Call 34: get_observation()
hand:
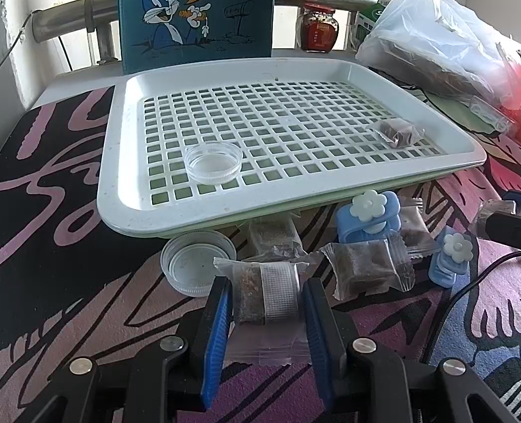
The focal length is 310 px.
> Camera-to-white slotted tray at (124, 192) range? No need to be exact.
Approximately 164 mm.
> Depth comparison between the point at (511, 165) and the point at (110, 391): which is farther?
The point at (511, 165).
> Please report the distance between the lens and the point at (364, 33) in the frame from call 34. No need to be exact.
Roughly 534 mm.
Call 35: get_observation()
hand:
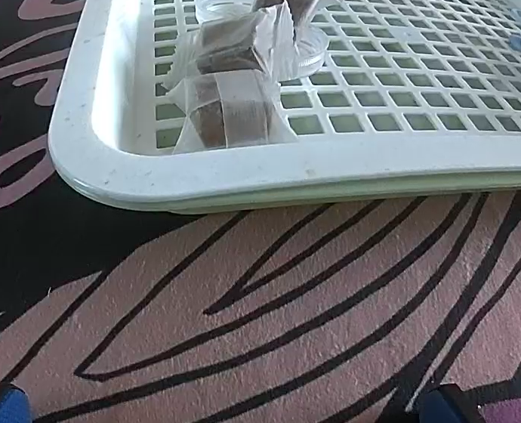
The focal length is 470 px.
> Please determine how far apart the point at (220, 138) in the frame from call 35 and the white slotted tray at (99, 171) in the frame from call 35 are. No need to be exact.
Just about 46 mm.
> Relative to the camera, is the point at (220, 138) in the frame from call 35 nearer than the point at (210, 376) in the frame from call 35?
No.
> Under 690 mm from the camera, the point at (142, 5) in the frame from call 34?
Yes.
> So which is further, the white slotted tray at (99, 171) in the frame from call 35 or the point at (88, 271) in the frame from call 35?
It's the point at (88, 271) in the frame from call 35.
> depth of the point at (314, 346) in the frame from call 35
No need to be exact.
Approximately 121 mm.
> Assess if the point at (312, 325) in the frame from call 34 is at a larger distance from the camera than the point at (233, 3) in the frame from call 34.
No.
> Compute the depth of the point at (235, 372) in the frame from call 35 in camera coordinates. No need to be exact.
Roughly 115 mm from the viewpoint.
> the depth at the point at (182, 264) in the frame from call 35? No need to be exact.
136 mm.
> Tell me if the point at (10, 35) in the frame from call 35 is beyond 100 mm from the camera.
Yes.
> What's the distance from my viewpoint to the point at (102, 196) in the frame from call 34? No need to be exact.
Its depth is about 154 mm.
